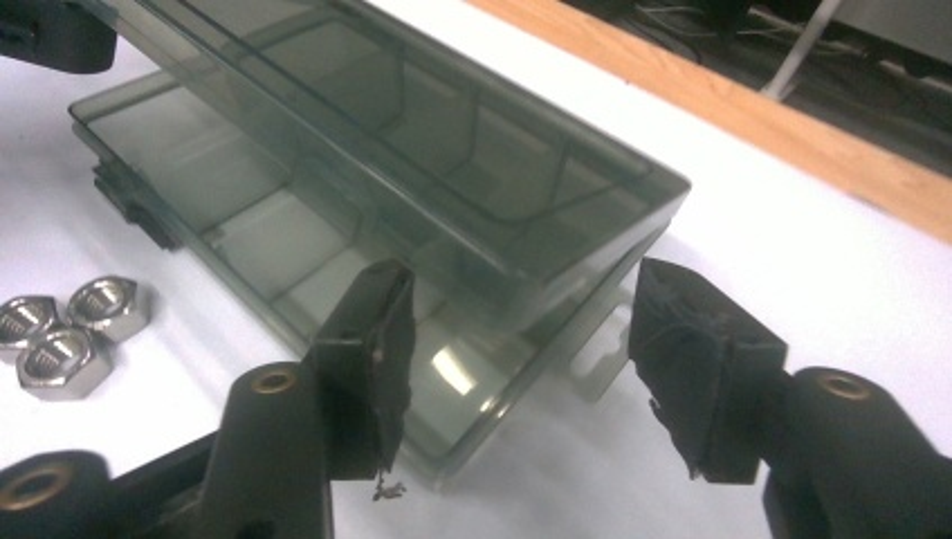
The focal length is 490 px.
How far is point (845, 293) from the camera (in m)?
0.213
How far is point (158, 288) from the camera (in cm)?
18.7
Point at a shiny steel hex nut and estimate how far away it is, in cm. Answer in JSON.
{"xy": [63, 364], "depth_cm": 15.6}
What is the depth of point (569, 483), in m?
0.156
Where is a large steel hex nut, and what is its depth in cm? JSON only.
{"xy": [28, 313], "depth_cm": 16.4}
